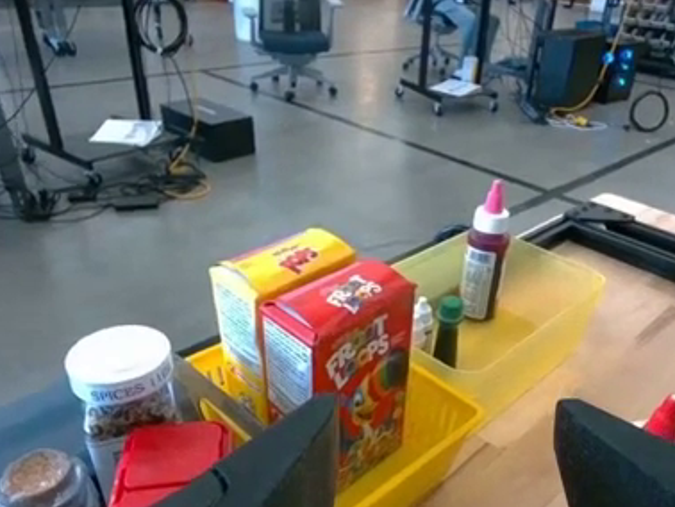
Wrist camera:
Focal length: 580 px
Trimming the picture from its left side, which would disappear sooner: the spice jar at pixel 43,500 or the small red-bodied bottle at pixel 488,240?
The spice jar
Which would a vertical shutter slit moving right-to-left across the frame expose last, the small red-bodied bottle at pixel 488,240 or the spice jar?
The spice jar
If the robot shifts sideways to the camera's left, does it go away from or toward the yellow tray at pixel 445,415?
Away from
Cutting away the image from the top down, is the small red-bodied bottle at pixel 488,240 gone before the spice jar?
Yes
